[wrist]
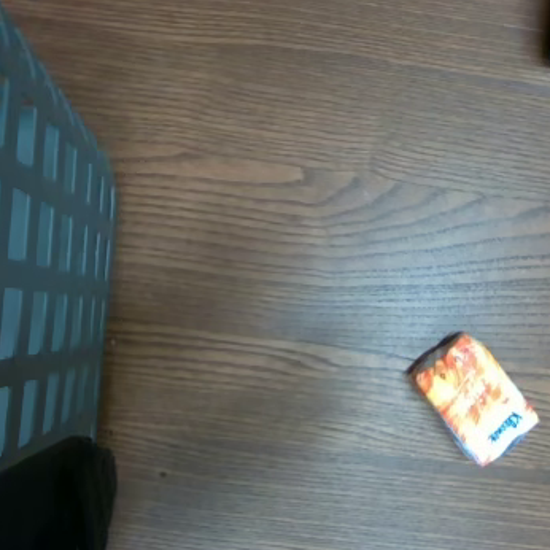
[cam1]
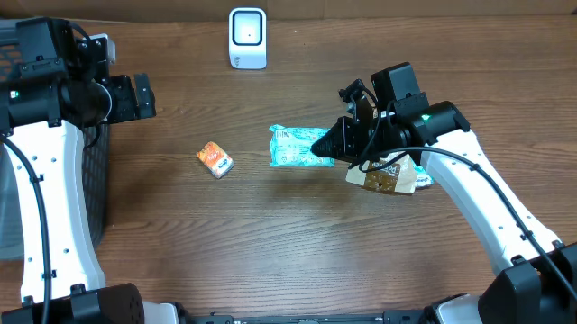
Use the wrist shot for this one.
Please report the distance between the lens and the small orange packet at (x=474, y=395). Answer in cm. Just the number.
33.8
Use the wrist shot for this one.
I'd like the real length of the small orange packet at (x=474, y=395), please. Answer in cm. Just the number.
8.2
